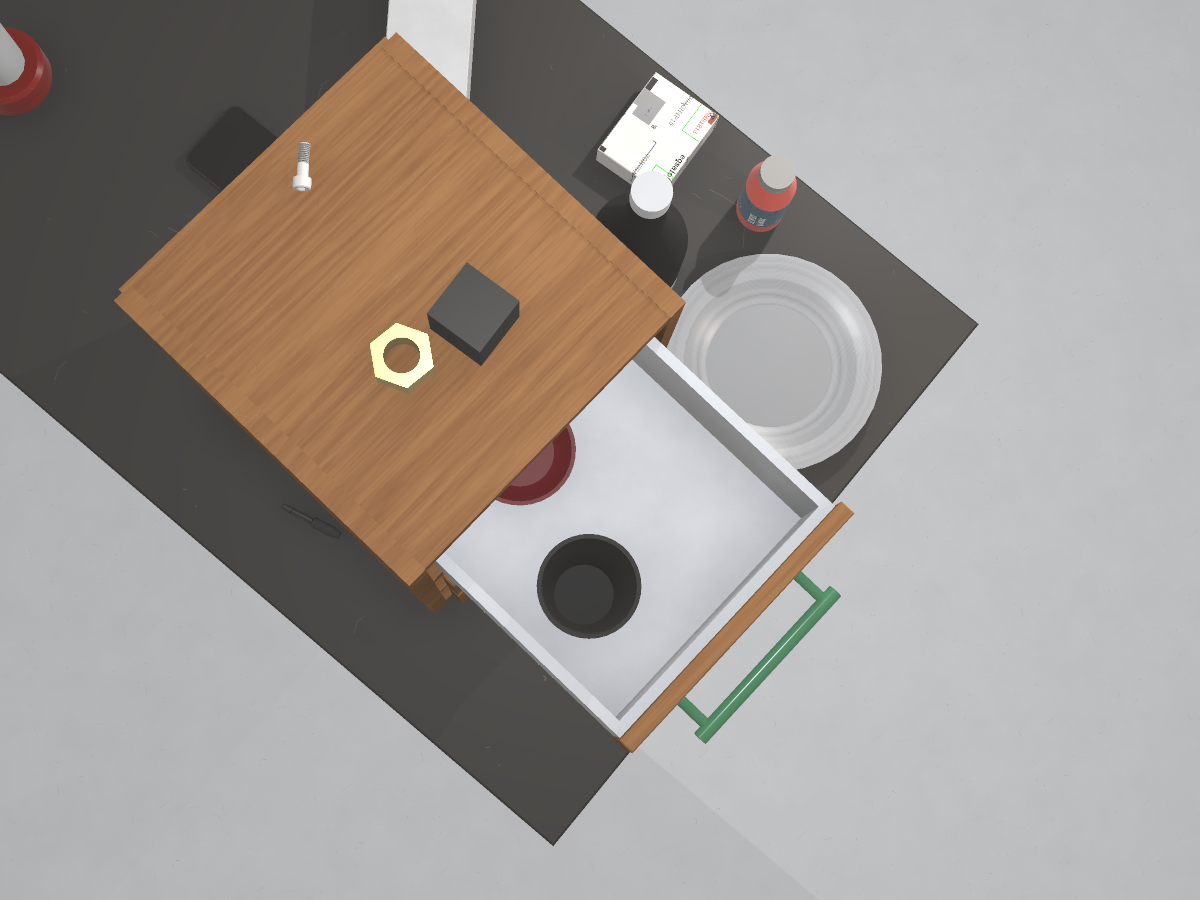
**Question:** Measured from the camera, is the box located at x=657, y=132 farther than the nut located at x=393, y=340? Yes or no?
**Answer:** Yes.

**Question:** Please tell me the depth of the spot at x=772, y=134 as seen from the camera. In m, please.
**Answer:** It's 2.37 m away.

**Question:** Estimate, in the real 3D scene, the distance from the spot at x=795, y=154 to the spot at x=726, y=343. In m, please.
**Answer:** My estimate is 1.02 m.

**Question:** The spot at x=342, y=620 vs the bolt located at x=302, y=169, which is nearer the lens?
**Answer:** It looks like the bolt located at x=302, y=169 is nearer.

